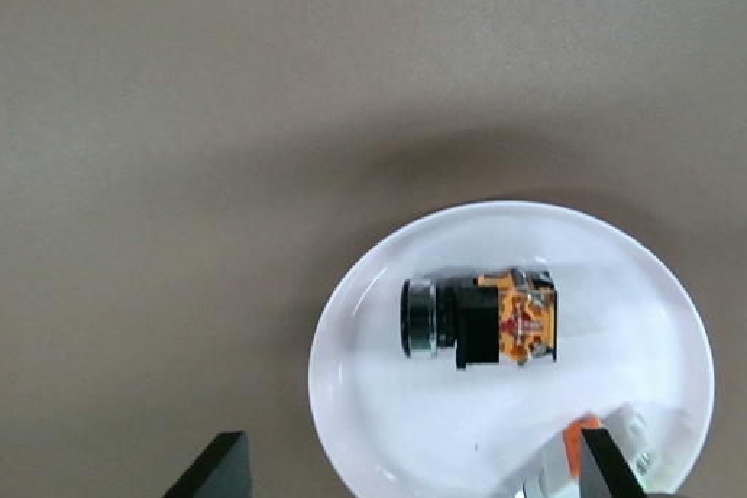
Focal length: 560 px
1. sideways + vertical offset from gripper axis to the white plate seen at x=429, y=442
right: 0.1 cm, then down: 6.1 cm
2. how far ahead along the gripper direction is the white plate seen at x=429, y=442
11.7 cm
